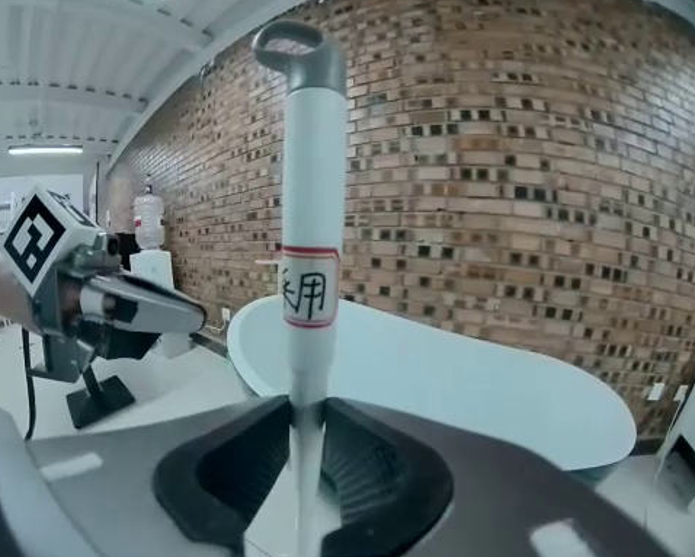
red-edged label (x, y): column 310, row 290
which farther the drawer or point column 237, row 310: Drawer not visible.
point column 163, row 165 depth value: 60.0 inches.
